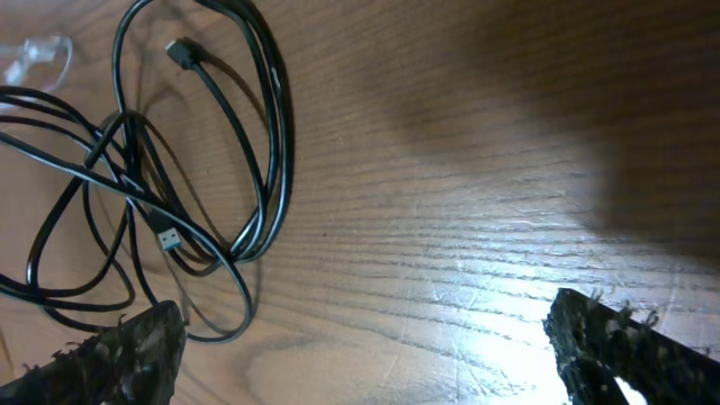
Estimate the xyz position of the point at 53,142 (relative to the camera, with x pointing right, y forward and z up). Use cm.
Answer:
(-30.6, 36.5, 5.9)

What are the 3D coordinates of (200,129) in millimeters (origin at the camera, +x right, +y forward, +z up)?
(-94, 220, 43)

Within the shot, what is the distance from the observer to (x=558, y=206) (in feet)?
0.392

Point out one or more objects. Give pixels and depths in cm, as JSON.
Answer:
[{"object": "black coil", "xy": [276, 137], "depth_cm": 18.2}]

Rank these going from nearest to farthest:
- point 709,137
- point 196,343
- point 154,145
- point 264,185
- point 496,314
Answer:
point 709,137 < point 496,314 < point 264,185 < point 154,145 < point 196,343

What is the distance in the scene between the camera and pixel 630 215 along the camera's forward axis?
4.28 inches

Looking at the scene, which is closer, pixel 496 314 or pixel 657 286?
pixel 657 286

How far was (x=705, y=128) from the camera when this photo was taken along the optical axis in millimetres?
96

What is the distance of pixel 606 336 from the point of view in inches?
2.89

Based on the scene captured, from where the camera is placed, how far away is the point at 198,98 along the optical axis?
0.708 ft

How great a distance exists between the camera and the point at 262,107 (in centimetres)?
18.7

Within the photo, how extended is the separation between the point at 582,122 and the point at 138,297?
35.5 centimetres

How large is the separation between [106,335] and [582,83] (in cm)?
13.8

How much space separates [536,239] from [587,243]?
0.050 feet

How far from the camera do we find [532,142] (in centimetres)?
12.0

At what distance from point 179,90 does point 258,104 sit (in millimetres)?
72

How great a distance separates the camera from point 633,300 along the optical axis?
113 millimetres

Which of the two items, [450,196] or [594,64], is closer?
[594,64]
